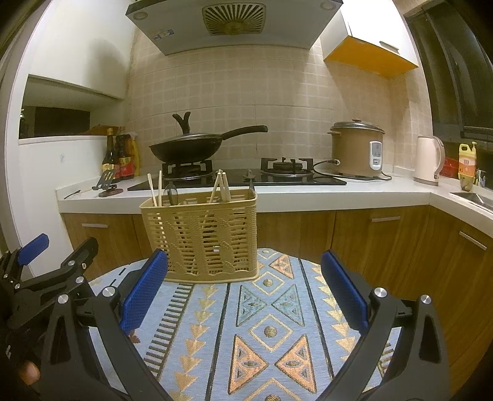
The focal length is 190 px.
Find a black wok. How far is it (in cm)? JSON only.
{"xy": [189, 148], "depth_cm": 64.2}
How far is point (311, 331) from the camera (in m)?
0.192
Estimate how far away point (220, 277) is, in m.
0.304
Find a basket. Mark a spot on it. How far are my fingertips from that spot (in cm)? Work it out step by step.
Where the fingertips would meet: at (247, 253), depth ≈ 12.9 cm
Basket: at (209, 241), depth ≈ 28.3 cm
Forward = object depth − fingertip depth = 28.3 − 12.9 = 15.4 cm
Right of the fingertips ≈ -5.6 cm
Down from the fingertips ≈ 2.6 cm
Distance = √(forward² + right² + down²) = √(15.4² + (-5.6)² + 2.6²) = 16.6 cm
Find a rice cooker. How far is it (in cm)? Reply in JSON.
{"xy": [356, 141], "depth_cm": 66.6}
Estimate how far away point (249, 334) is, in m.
0.200
